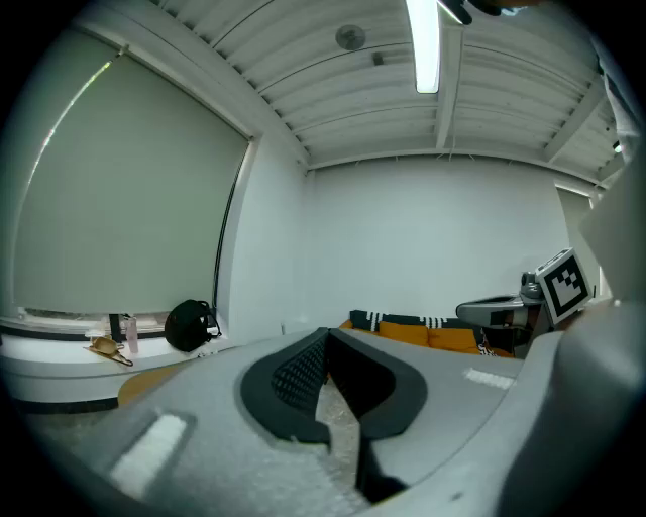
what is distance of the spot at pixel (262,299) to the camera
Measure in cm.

158.3 centimetres

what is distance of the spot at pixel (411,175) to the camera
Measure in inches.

67.8 inches

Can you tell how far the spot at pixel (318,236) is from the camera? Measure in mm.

2129 millimetres

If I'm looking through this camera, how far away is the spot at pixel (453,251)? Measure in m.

1.445 metres

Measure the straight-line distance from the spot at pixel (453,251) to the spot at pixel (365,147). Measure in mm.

1749 millimetres

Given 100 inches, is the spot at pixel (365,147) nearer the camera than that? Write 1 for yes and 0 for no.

1

